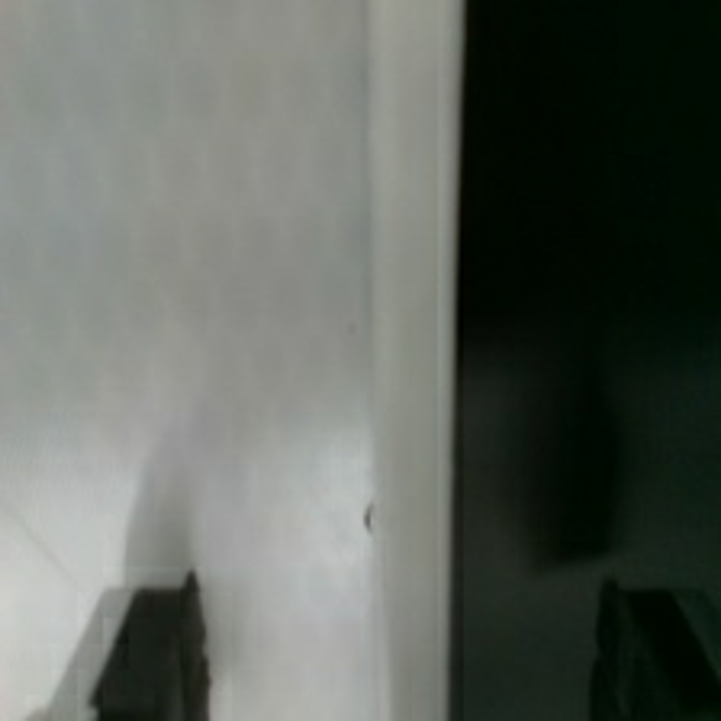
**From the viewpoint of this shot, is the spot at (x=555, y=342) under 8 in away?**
Yes

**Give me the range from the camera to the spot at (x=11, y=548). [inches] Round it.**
~3 in

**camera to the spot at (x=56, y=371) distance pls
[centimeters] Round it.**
~8 cm

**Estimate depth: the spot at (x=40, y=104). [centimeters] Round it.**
~7 cm

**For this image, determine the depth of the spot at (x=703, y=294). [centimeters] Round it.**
~8 cm

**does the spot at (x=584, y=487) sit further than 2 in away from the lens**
Yes

